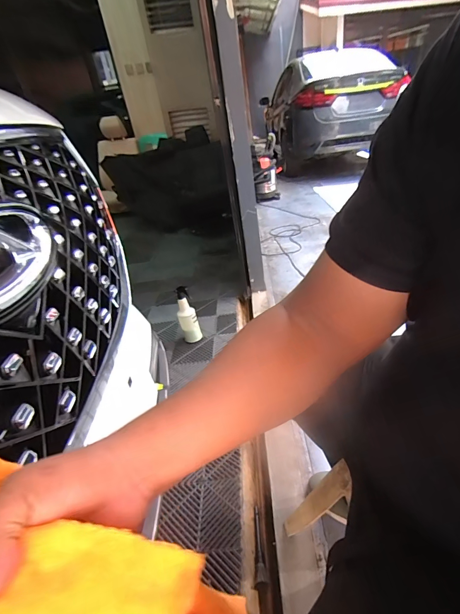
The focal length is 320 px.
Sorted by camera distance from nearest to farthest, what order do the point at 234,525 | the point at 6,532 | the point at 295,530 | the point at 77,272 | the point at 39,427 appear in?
the point at 6,532, the point at 39,427, the point at 77,272, the point at 295,530, the point at 234,525

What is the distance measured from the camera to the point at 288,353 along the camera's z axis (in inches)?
12.60

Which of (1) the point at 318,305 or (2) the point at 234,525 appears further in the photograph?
(2) the point at 234,525

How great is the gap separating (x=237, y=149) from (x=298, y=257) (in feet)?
3.296

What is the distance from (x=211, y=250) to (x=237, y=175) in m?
1.019

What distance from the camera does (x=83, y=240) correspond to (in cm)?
53.8

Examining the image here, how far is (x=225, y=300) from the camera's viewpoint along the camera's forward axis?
6.568 feet

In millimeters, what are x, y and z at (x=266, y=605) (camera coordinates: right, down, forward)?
(89, 722, 679)

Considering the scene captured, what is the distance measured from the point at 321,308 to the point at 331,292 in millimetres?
19

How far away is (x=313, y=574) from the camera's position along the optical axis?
2.221 ft

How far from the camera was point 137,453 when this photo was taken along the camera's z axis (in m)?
0.260

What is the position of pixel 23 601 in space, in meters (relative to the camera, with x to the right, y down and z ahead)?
(-0.125, 0.182, 0.190)

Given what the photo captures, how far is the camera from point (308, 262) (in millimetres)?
2356

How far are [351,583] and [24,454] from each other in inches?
14.14

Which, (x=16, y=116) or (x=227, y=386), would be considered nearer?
(x=227, y=386)

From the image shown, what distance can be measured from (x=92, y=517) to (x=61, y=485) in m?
0.038

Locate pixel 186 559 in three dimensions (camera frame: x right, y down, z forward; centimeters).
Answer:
(-3.1, 18.9, 22.0)

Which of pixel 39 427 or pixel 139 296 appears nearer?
pixel 39 427

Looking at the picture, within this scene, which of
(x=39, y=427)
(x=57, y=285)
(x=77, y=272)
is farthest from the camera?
(x=77, y=272)

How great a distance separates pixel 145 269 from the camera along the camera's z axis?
2659 millimetres

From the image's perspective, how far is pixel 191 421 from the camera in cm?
28.5

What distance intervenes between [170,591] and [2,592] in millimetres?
100

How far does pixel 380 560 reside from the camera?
0.273m
